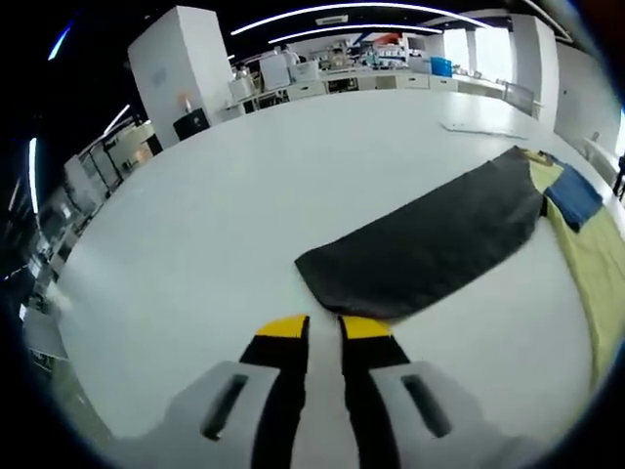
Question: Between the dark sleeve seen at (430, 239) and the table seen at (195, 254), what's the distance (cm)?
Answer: 26.7

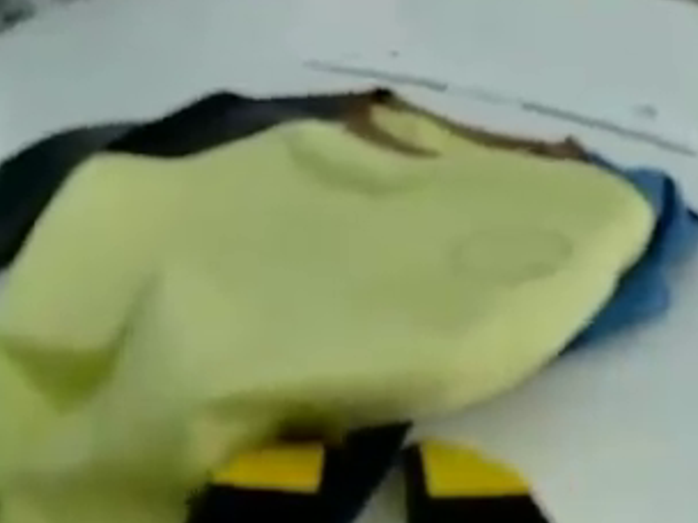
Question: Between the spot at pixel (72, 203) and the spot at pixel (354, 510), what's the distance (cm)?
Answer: 18.0

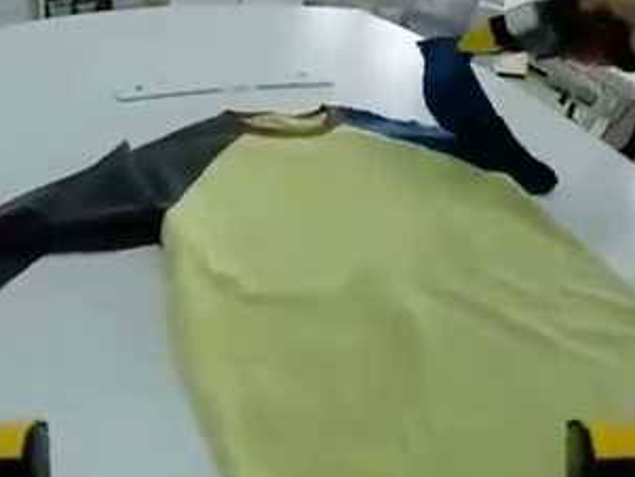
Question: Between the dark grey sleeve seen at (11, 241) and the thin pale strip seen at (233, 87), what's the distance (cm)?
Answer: 36.9

